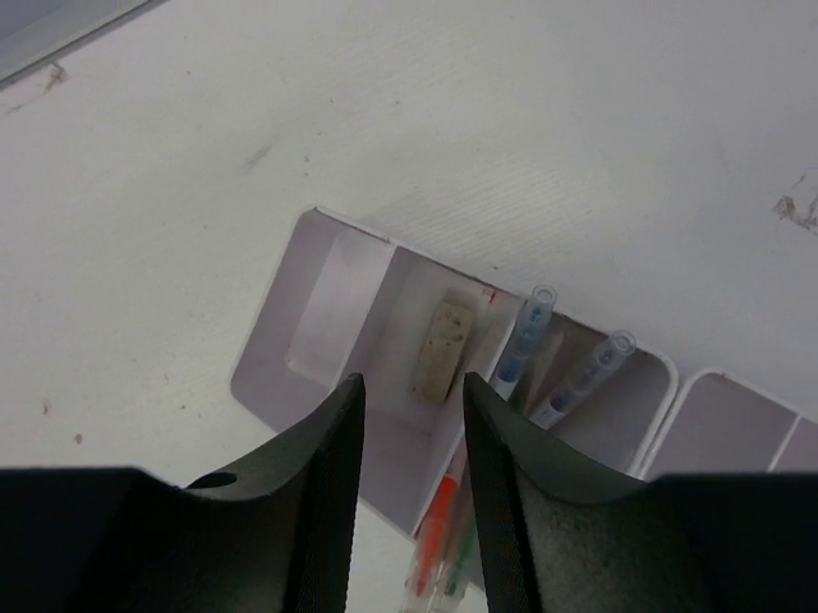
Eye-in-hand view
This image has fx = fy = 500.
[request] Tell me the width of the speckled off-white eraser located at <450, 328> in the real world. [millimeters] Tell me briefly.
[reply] Approximately 22 millimeters.
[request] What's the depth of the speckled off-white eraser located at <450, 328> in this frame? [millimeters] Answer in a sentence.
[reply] I'd say 272 millimeters.
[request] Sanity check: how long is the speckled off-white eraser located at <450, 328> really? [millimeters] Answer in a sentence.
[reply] I'd put the speckled off-white eraser located at <450, 328> at 55 millimeters.
